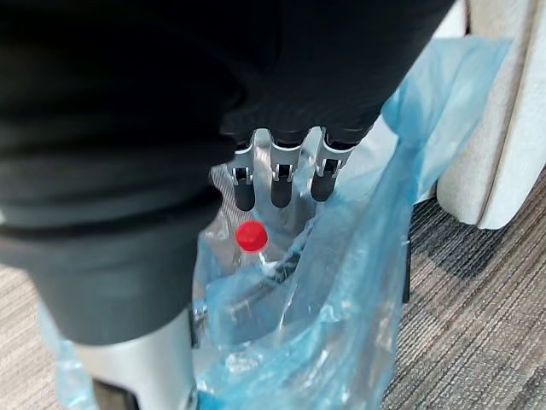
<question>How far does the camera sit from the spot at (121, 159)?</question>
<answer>Looks like 1.9 inches.</answer>
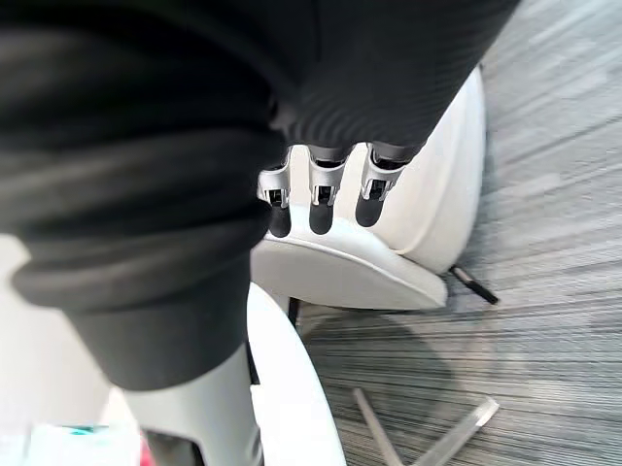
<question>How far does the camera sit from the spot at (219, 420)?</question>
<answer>Looks like 2.7 inches.</answer>
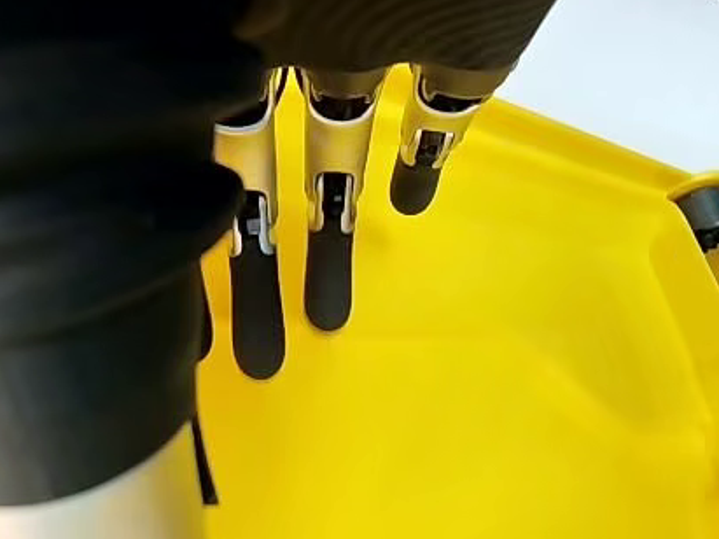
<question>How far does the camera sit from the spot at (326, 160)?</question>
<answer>Looks like 5.4 inches.</answer>
